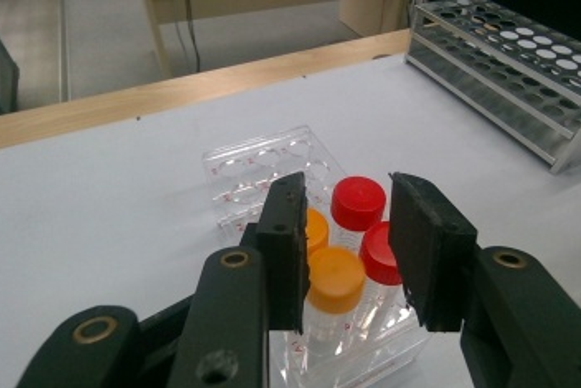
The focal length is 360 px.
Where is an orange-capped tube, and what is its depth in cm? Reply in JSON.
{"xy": [335, 278], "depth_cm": 12.3}
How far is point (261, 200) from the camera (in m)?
0.212
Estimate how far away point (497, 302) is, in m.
0.061
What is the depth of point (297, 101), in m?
0.407
